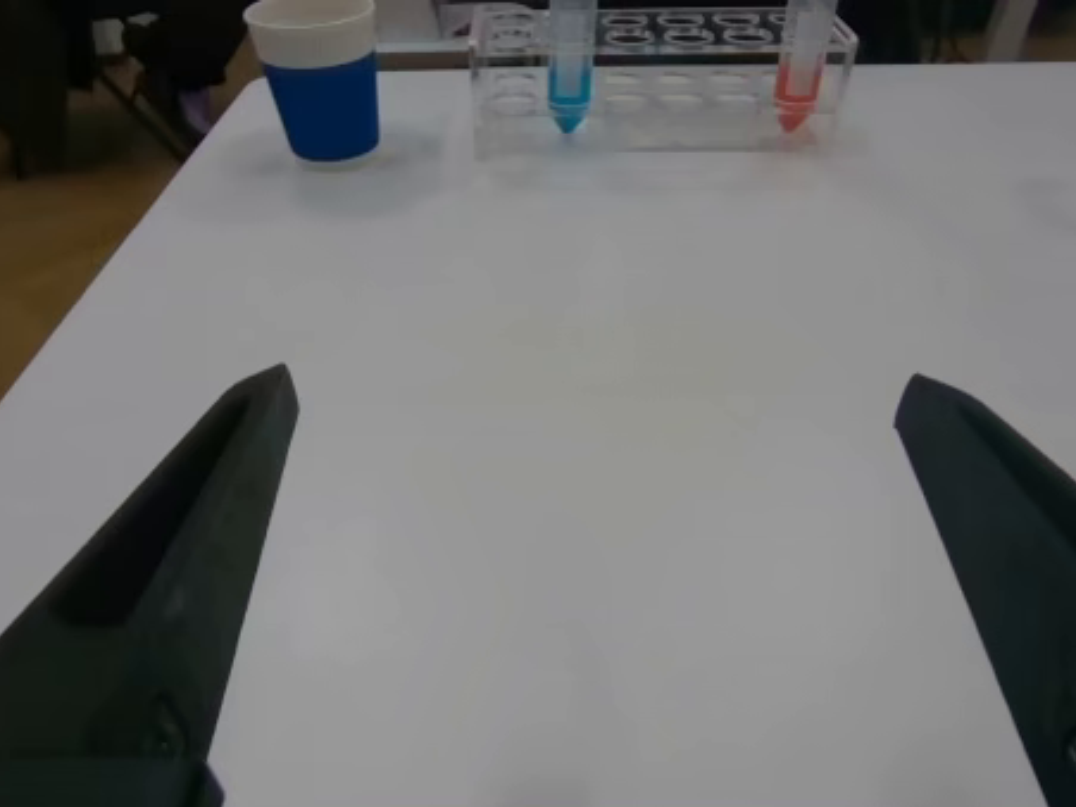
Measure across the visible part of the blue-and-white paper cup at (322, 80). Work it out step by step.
Real size ≈ 6.2 cm
Endpoints: (269, 82), (374, 79)
Size in the image = sqrt((374 - 269)^2 + (82 - 79)^2) = 105 px
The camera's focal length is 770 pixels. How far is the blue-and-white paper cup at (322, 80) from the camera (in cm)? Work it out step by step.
Distance from the camera = focal length * real size / size in the image = 770 * 6.2 / 105 = 45.5 cm
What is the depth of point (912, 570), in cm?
26.5
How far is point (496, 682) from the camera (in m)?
0.237
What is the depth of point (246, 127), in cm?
55.2
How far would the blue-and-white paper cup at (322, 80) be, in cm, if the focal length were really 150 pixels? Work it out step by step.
Distance from the camera = focal length * real size / size in the image = 150 * 6.2 / 105 = 8.9 cm
